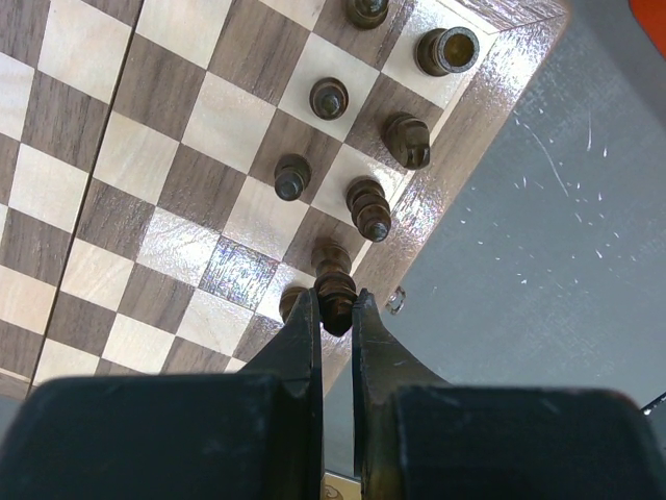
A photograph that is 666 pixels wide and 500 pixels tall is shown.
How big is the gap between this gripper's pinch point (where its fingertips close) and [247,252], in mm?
59

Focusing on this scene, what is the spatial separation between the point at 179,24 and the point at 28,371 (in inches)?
7.47

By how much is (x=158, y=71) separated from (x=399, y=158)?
98mm

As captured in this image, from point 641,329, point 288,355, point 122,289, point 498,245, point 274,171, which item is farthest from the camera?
point 641,329

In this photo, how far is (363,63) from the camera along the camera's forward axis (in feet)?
0.510

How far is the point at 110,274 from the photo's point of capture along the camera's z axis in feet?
0.620

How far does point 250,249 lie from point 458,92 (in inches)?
4.35

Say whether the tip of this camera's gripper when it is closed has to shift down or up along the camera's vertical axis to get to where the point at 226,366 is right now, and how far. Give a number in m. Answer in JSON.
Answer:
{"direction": "down", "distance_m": 0.041}

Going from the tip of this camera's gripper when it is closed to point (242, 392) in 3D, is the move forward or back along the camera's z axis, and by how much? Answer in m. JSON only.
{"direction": "back", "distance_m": 0.115}

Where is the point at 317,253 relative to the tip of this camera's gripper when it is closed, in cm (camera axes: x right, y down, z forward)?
(-1.0, -1.8, 2.9)

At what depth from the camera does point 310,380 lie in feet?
0.239

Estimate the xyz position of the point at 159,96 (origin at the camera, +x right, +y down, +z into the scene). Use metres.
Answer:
(-0.070, -0.061, 0.158)

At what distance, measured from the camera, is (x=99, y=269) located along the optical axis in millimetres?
188

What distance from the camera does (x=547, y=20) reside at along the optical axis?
0.151 m

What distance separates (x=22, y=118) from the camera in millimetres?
161

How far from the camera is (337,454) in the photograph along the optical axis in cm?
27.5

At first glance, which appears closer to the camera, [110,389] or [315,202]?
[110,389]

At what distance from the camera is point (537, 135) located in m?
0.192

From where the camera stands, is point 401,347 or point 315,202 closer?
point 401,347

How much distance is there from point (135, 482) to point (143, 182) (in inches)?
6.48

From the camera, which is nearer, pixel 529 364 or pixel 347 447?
pixel 529 364

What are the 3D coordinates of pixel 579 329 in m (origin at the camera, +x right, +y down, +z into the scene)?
(0.142, 0.047, 0.238)

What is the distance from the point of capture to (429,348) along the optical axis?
0.241 metres

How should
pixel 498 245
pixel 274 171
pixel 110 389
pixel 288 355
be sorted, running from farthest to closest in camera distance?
pixel 498 245, pixel 274 171, pixel 288 355, pixel 110 389

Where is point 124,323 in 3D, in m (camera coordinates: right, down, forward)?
(-0.106, 0.036, 0.200)

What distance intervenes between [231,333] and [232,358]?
16 mm

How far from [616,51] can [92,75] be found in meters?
0.221
